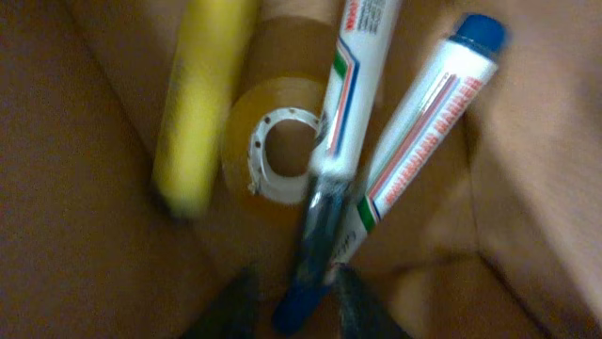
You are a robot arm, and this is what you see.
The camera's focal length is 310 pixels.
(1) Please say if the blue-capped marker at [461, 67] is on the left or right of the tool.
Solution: right
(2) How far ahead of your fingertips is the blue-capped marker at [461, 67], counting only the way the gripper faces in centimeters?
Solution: approximately 1.5 centimeters
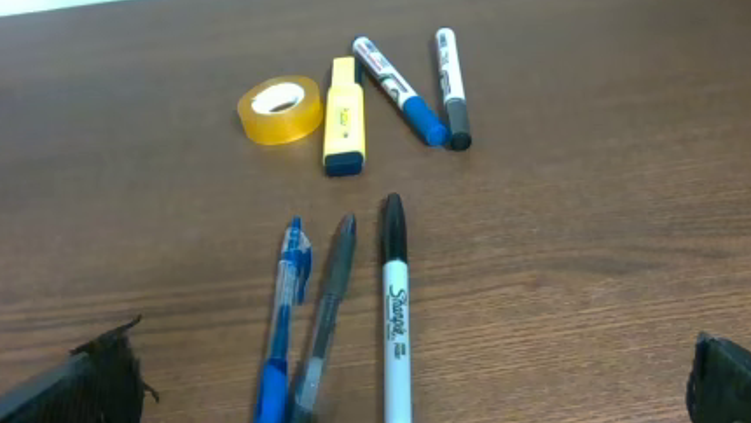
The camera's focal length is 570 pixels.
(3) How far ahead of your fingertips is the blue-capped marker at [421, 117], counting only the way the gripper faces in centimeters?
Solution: approximately 27.5 centimeters
